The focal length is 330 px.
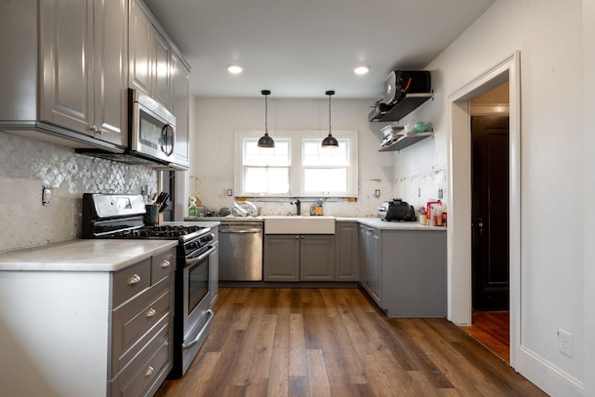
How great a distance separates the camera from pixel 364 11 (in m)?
2.55

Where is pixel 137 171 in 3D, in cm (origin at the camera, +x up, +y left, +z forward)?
(25, 148, 302)

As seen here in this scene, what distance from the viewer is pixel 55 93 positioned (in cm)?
139

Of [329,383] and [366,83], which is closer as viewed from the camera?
[329,383]

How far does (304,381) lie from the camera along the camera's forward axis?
2.02m

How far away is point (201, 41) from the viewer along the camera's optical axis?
9.97 feet

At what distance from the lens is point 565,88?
6.07 feet

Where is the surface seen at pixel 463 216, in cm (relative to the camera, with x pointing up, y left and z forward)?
(-16, -150, 298)

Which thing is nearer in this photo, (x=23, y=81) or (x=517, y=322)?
(x=23, y=81)

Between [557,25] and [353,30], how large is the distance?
56.6 inches

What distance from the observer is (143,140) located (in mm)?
2163

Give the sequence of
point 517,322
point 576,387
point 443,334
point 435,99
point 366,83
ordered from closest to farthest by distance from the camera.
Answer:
point 576,387 < point 517,322 < point 443,334 < point 435,99 < point 366,83

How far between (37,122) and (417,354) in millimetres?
2621

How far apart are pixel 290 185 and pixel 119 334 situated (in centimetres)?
357

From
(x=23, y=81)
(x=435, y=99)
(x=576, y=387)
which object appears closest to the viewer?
(x=23, y=81)

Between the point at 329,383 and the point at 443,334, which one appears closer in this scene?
the point at 329,383

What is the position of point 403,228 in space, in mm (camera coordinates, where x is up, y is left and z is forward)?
(-287, -1001, 3129)

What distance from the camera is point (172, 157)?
107 inches

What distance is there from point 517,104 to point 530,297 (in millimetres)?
1245

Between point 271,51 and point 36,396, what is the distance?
3050 mm

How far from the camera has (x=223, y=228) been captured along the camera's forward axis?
4119 millimetres

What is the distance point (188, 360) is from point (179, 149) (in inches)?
69.6

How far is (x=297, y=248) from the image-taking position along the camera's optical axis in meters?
4.15
